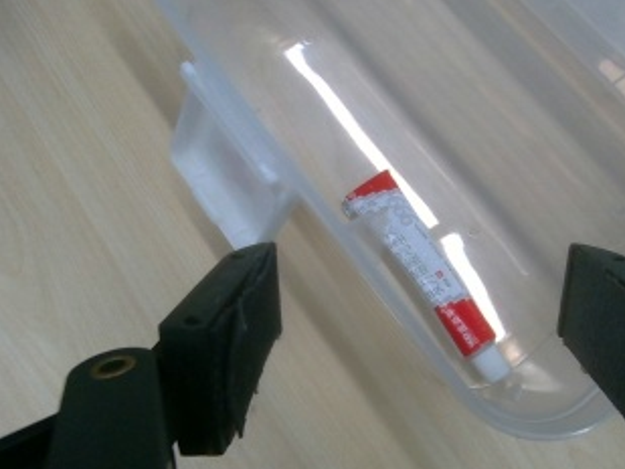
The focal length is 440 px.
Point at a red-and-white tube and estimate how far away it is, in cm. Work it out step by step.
Position in the image: (379, 197)
Edges: (362, 184), (494, 381)
Size in pixels = √((494 - 362)² + (381 - 184)²) = 237 px
True size ≈ 12.5 cm
Distance = focal length × true size / size in pixels = 440 × 12.5 / 237 = 23.2 cm
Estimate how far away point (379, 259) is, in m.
0.250
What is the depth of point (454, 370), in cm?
23.4
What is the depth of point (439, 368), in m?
0.238
